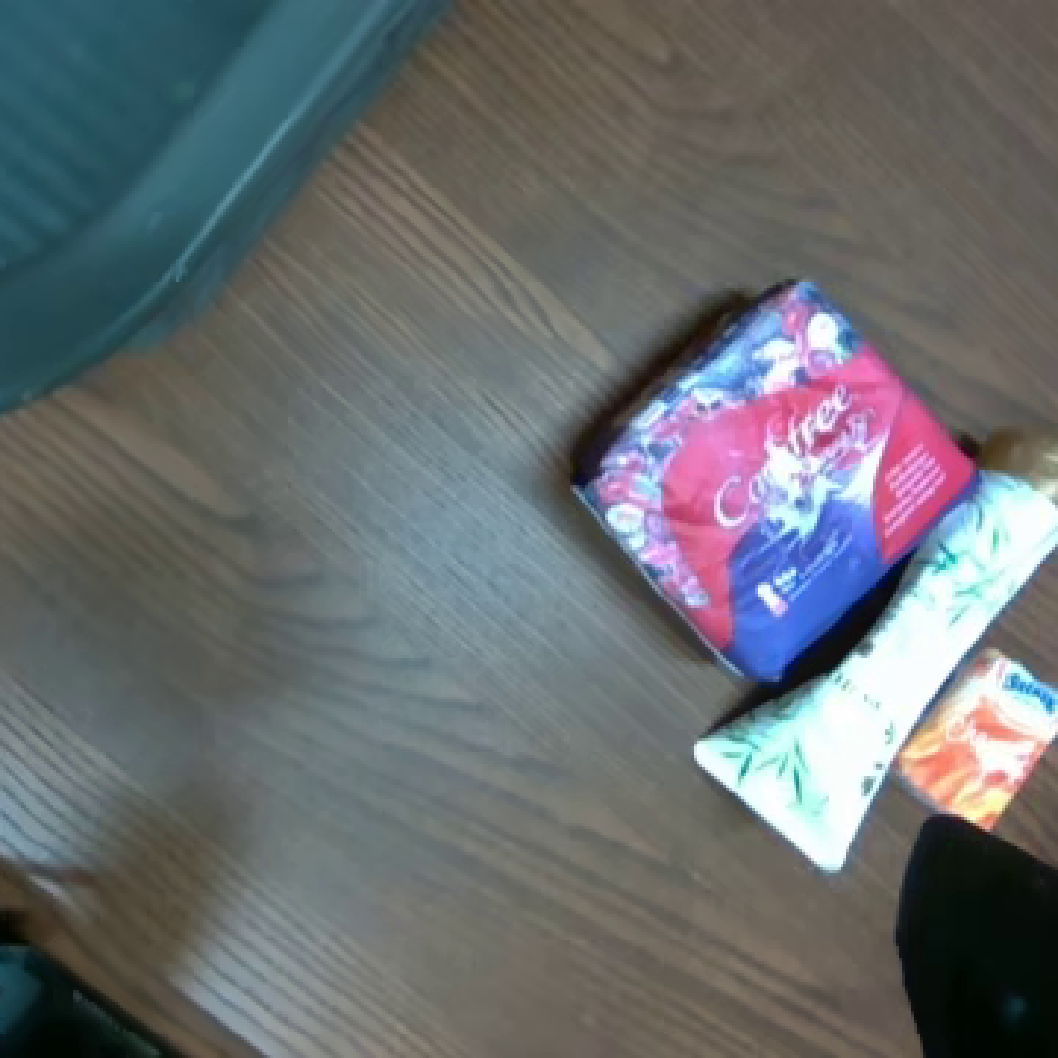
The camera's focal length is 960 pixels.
Would the red packet located at (974, 750) make it through a 10 centimeters-wide passage? (yes/no) yes
How far is the tube from me, looking through this camera? 40.4 centimeters
The tube located at (803, 753) to the red packet located at (974, 750), how far? 9.0 centimeters
